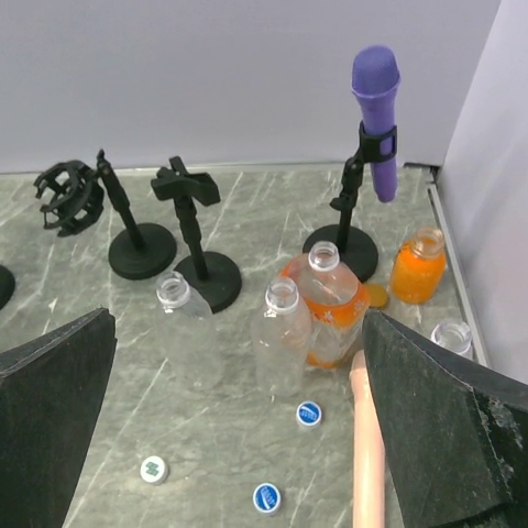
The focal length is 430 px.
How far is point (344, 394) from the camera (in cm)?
54.4
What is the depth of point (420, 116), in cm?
71.2
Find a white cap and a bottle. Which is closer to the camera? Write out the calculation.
White cap: pixel (153, 468), depth ≈ 50.1 cm
Bottle: pixel (281, 327), depth ≈ 41.8 cm
Comparison: 41.8 < 50.1
Answer: bottle
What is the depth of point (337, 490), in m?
0.48
